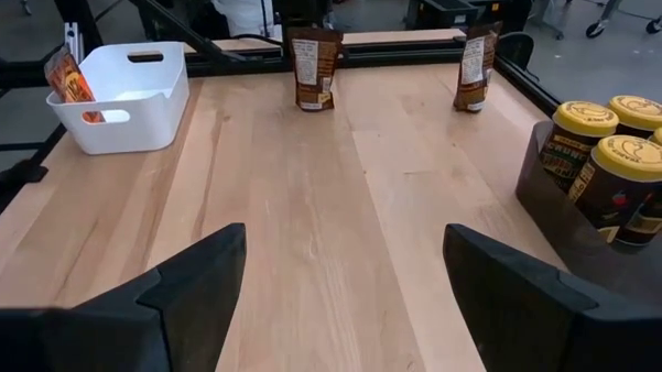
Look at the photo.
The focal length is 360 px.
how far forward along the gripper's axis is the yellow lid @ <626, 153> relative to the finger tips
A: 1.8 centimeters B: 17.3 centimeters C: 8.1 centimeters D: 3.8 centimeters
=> B
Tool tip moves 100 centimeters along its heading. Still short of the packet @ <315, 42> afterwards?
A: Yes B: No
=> B
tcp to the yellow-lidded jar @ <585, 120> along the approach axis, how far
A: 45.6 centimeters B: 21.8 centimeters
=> B
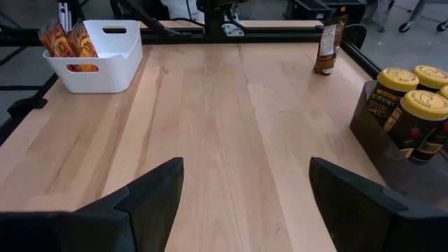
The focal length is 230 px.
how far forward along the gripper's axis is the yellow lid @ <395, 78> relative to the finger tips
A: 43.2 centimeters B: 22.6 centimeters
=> B
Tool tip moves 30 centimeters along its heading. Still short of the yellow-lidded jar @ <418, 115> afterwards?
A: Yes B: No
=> B
